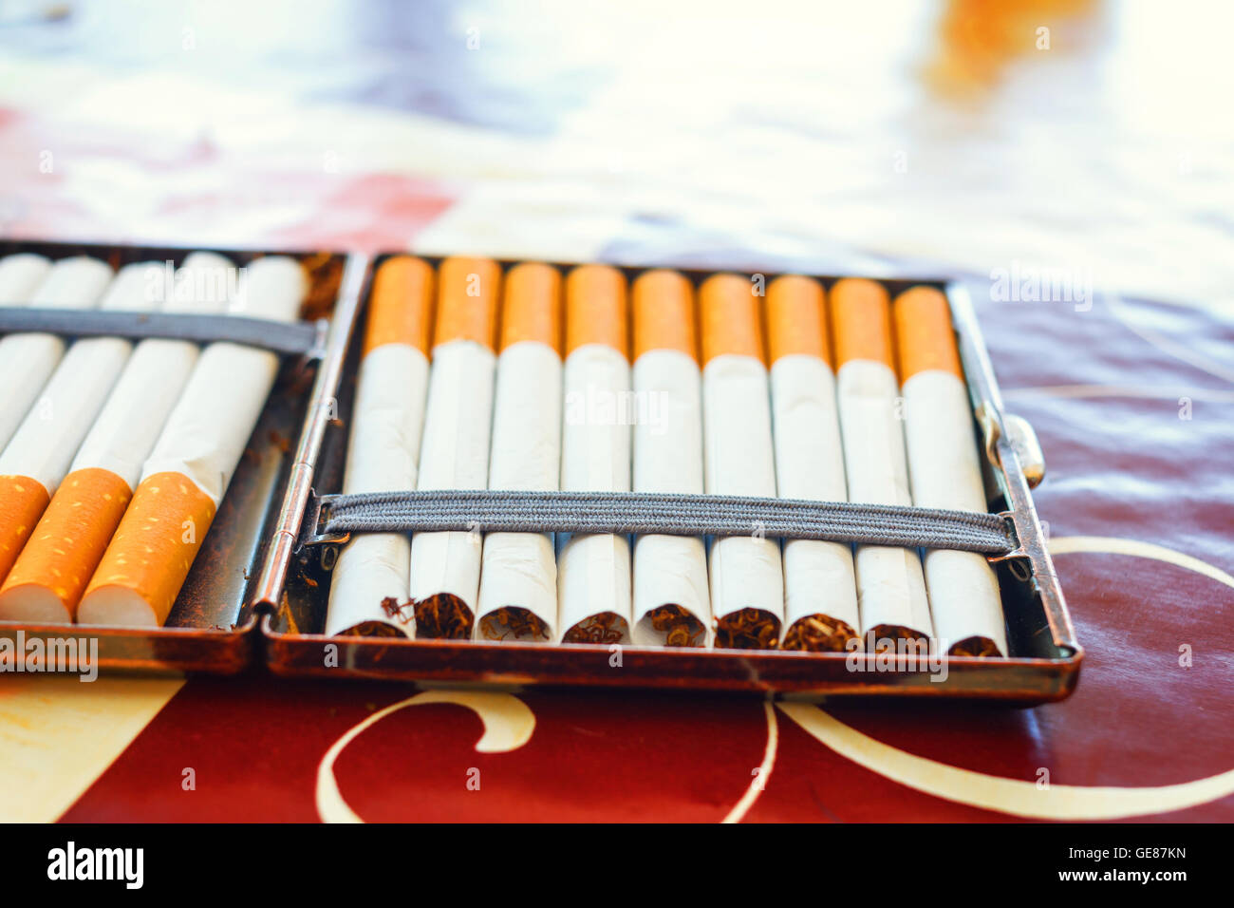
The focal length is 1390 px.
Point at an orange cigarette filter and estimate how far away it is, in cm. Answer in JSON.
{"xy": [155, 545], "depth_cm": 15.3}
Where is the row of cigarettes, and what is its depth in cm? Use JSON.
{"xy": [661, 434], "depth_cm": 17.1}
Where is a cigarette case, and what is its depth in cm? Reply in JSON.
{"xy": [670, 670], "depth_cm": 14.3}
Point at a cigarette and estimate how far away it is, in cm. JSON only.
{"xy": [593, 454], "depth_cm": 16.7}
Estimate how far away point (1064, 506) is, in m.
0.188
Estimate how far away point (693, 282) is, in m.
0.201
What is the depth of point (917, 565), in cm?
15.7
